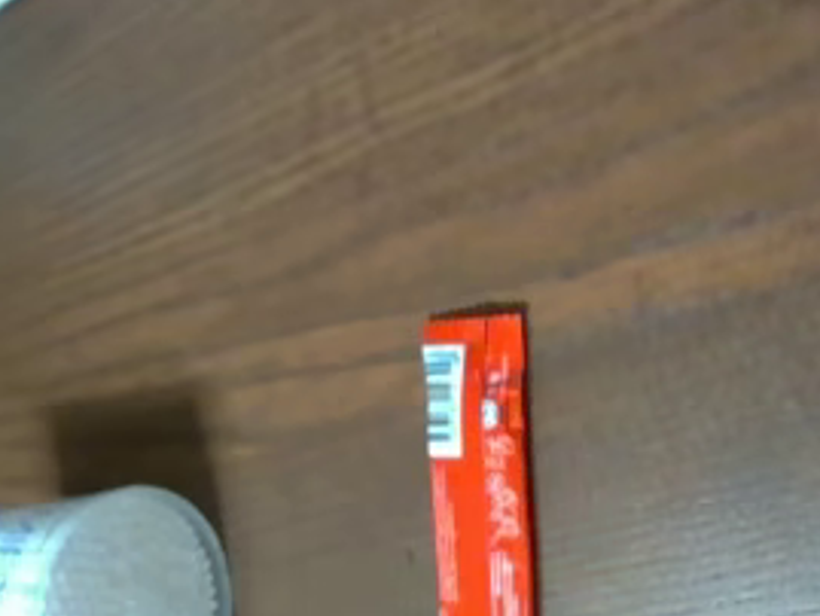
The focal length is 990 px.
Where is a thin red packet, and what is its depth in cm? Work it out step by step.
Pixel: (474, 343)
Edges: (441, 589), (533, 583)
Size in the image = √((533 − 441)² + (589 − 583)²) = 92 px
Physical size ≈ 2.7 cm
Depth = focal length × physical size / size in the image = 990 × 2.7 / 92 = 29.1 cm
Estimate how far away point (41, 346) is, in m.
0.39
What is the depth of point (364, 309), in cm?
31.3
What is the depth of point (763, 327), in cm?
25.3
